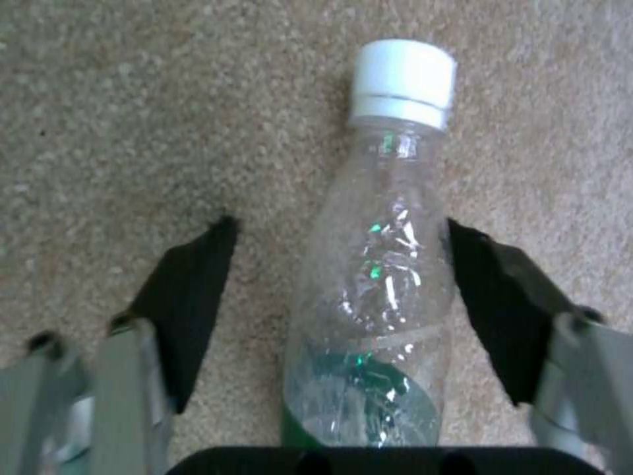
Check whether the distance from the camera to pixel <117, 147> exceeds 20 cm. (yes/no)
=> no
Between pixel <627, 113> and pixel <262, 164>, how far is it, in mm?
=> approx 220 mm
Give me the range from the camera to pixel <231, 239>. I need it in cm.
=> About 11.1 cm.
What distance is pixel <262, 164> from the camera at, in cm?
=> The depth is 11.6 cm.
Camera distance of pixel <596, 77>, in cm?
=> The camera is 17.3 cm from pixel <596, 77>.
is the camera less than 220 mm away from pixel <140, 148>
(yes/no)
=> yes
